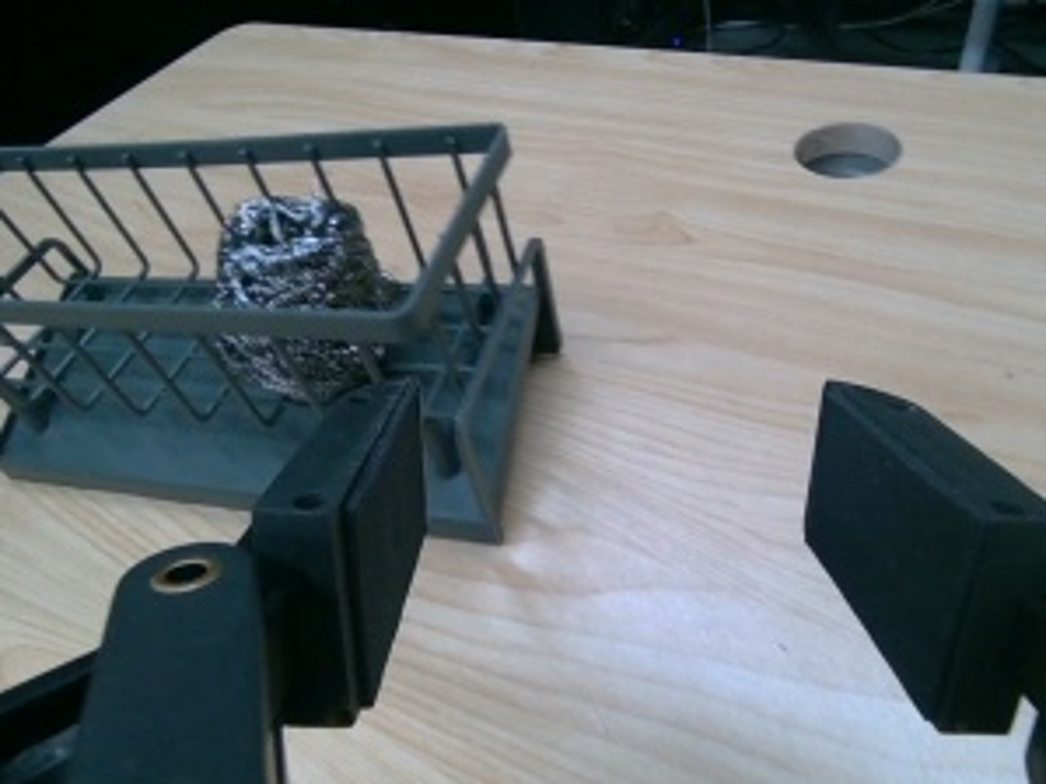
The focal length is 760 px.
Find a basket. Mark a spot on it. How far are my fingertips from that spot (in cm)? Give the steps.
Where the fingertips would meet: pixel (615, 453), depth ≈ 11.2 cm
Basket: pixel (75, 358), depth ≈ 32.7 cm
Forward = object depth − fingertip depth = 32.7 − 11.2 = 21.5 cm
Right of the fingertips ≈ -21.6 cm
Down from the fingertips ≈ -2.8 cm
Distance = √(forward² + right² + down²) = √(21.5² + (-21.6)² + (-2.8)²) = 30.6 cm
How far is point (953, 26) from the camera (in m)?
1.72
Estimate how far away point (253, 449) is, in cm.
28.8
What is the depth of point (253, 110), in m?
0.53
